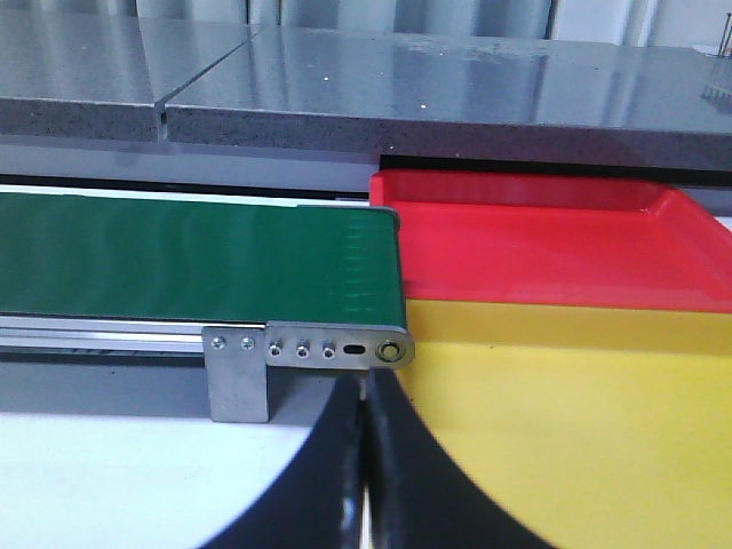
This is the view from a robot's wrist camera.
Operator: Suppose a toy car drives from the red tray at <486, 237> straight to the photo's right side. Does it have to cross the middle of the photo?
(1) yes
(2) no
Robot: (2)
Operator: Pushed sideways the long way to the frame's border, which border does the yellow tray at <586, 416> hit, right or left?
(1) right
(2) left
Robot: (2)
